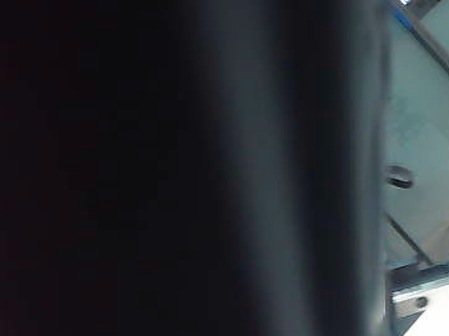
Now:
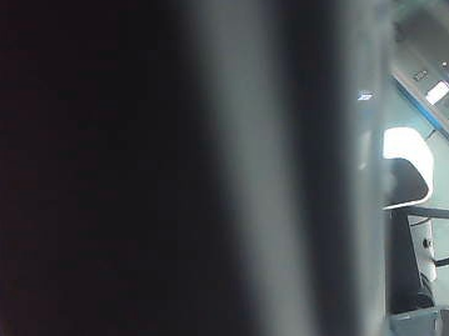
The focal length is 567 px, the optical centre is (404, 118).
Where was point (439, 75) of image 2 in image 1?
out of view
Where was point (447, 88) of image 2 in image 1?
out of view
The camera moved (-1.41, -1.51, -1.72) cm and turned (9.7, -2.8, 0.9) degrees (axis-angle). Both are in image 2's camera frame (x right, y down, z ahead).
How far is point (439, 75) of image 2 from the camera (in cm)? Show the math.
Match in image 1: out of view, so can't triangulate
Depth by eye: about 328.9 cm
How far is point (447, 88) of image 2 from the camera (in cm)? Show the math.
Match in image 1: out of view, so can't triangulate
Depth by eye: about 326.7 cm
